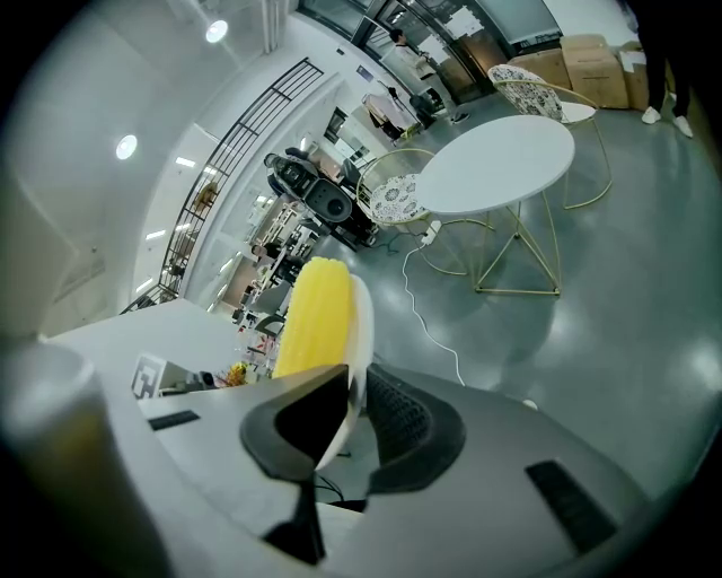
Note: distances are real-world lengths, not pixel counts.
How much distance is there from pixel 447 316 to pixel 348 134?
19.583ft

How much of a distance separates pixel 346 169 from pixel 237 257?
155.70 inches

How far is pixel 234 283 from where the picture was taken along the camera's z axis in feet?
14.455

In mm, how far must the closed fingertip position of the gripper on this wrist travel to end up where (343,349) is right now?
15

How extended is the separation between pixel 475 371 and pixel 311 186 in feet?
5.666

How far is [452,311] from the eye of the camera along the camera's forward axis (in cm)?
90.5

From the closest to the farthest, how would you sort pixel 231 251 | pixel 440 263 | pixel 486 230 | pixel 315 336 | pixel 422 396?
pixel 422 396 → pixel 315 336 → pixel 486 230 → pixel 440 263 → pixel 231 251

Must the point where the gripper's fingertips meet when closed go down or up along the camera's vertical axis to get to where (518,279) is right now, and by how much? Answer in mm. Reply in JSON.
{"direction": "up", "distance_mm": 81}

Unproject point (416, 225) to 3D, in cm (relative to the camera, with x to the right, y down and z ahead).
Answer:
(53.7, -56.3, 151.6)

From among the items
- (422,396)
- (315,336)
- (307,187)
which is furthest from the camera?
(307,187)

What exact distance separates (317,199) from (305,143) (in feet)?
15.846

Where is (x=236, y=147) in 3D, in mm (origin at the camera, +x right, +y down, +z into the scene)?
(-3106, -3471, 3034)

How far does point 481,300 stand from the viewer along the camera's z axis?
31.33 inches

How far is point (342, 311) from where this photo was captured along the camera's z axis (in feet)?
0.397

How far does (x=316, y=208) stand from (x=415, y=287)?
109.8 centimetres

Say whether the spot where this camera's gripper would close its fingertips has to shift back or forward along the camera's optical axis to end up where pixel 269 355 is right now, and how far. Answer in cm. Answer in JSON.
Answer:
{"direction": "forward", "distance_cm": 66.5}

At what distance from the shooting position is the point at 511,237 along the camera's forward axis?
0.750 metres

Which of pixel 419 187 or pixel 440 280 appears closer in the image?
pixel 419 187

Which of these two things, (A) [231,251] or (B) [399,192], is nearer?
(B) [399,192]

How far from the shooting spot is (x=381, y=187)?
977 mm

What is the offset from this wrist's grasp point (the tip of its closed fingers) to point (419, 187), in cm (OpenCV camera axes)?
(21.0, -38.6, 41.7)

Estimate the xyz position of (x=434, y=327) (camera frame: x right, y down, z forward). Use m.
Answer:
(0.443, 0.253, 0.944)

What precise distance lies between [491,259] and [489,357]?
544 millimetres

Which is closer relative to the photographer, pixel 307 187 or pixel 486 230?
pixel 486 230

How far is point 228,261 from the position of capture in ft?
13.349

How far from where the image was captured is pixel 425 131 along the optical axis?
279.4cm

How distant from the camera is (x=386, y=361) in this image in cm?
109.7
